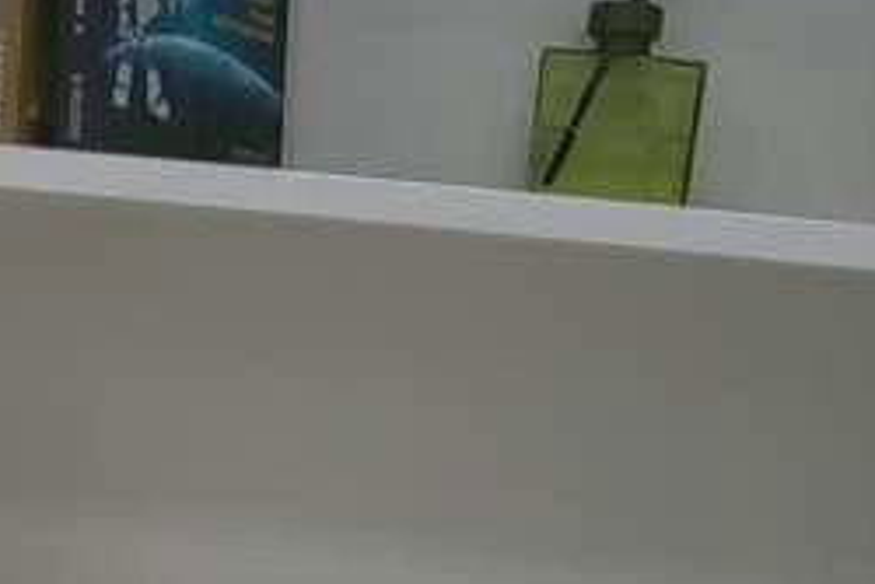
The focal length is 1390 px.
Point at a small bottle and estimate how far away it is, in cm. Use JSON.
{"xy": [628, 96], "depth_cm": 72.7}
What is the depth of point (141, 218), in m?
0.799
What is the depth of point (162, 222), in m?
0.755
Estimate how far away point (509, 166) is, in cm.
76.6
